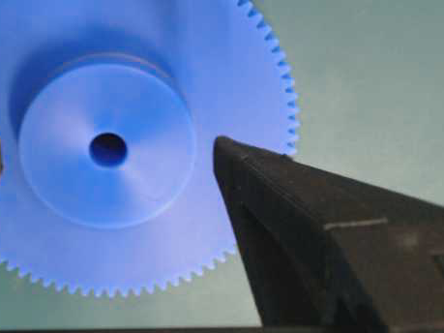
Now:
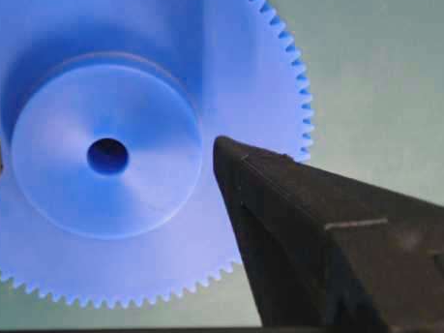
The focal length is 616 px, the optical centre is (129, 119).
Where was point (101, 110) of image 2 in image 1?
[101, 107]
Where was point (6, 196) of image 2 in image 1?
[13, 189]
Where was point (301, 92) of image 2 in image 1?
[286, 90]
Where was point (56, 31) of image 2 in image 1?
[60, 34]
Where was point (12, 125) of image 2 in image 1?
[19, 122]
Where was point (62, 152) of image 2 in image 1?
[66, 146]
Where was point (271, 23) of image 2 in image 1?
[257, 27]
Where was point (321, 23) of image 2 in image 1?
[305, 27]
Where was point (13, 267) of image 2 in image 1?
[19, 257]
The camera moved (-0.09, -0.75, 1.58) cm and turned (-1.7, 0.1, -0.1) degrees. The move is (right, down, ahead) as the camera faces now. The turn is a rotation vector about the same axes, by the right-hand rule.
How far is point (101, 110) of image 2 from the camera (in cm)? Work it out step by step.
Match in image 1: (101, 107)
Lens distortion: small
Corrected for the turn = (101, 107) rotated by (1.7, -0.1, 0.1) degrees = (100, 89)
Shift in y = 89 - 110 = -21 px
Pixels from centre = 89 - 119 = -30 px
Depth = (focal length * move down - pixels from centre * move ahead) / shift = (616 * (-0.75) - (-30) * 1.58) / (-21) = (-462 - (-47.4)) / (-21) = -414.6 / (-21) = 19.7 cm
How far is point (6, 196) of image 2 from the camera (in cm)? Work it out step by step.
Match in image 1: (13, 189)
Lens distortion: small
Corrected for the turn = (13, 189) rotated by (1.7, -0.1, 0.1) degrees = (12, 170)
Shift in y = 170 - 196 = -26 px
Pixels from centre = 170 - 119 = 51 px
Depth = (focal length * move down - pixels from centre * move ahead) / shift = (616 * (-0.75) - 51 * 1.58) / (-26) = (-462 - 80.58) / (-26) = -542.58 / (-26) = 20.9 cm
